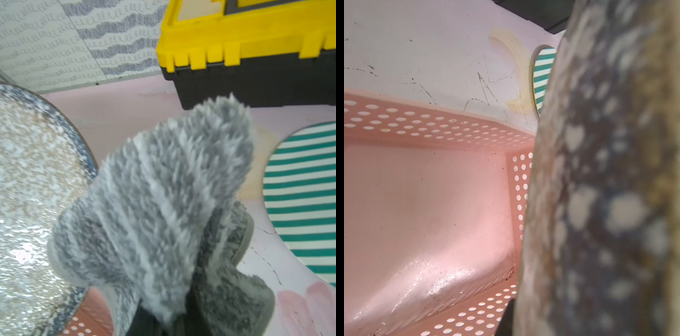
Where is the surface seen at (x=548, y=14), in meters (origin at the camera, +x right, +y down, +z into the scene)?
(0.078, -0.297, 0.510)

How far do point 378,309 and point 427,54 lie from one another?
0.913ft

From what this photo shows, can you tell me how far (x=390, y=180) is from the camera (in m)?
0.279

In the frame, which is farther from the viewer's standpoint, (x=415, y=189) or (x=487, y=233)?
(x=487, y=233)

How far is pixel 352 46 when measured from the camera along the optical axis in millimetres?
278

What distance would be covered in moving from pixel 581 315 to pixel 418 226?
0.270 meters

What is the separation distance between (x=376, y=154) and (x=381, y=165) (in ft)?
0.039

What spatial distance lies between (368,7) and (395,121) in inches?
5.65

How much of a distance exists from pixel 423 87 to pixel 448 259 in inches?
7.92

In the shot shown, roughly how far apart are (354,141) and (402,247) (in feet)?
0.359

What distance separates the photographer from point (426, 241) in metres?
0.296

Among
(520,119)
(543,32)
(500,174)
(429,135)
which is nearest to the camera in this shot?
(429,135)

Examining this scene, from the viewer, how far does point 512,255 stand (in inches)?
15.31

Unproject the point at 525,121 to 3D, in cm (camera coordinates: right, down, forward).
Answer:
(2.8, -8.3, 47.0)

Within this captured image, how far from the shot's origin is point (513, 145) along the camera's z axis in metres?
0.375

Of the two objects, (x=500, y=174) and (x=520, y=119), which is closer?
(x=500, y=174)

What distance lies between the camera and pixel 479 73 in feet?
1.324

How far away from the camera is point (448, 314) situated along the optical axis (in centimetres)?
28.5

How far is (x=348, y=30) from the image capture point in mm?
278

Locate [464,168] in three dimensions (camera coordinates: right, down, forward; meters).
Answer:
(-0.062, 0.000, 0.349)

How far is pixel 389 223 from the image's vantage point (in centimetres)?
27.2

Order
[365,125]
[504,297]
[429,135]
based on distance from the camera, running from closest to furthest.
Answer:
[365,125] < [429,135] < [504,297]

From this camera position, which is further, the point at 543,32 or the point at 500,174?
the point at 543,32
